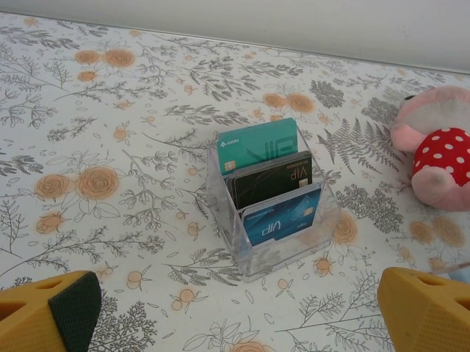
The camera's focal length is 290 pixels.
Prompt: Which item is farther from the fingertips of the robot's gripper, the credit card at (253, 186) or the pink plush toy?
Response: The pink plush toy

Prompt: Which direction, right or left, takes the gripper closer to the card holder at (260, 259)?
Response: Right

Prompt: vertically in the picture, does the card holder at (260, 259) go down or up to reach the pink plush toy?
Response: Up

